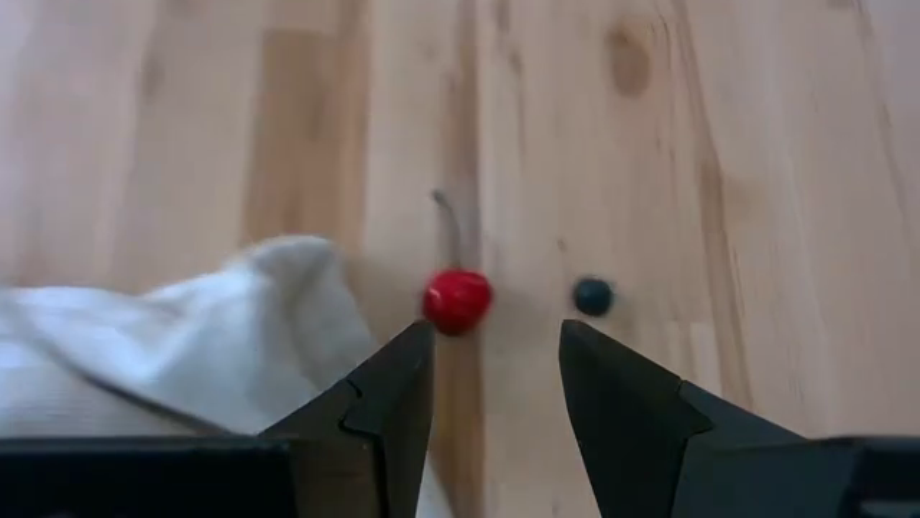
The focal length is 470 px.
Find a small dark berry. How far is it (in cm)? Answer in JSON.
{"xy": [592, 297], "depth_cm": 16.3}
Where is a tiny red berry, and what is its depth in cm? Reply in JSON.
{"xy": [456, 300], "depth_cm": 15.0}
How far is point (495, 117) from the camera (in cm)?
18.5
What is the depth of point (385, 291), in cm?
16.6
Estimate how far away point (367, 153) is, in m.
0.18
